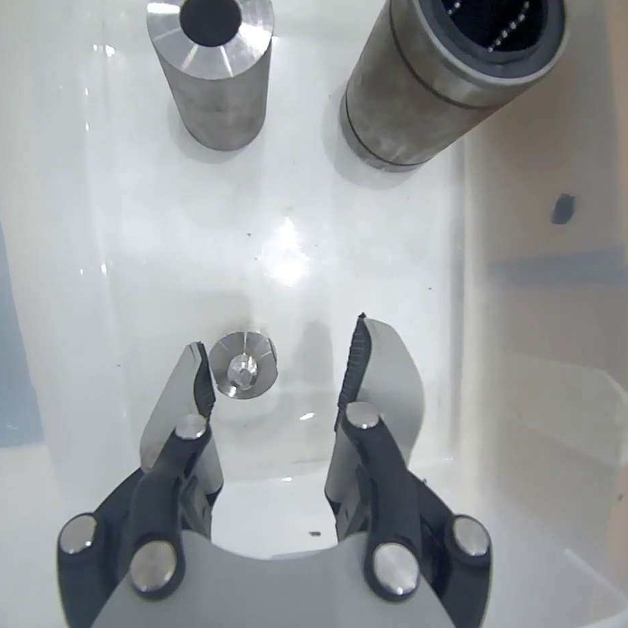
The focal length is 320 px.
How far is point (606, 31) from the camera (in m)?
0.08
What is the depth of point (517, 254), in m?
0.13
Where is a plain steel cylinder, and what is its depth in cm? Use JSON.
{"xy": [211, 48], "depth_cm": 9.1}
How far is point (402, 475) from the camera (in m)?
0.07
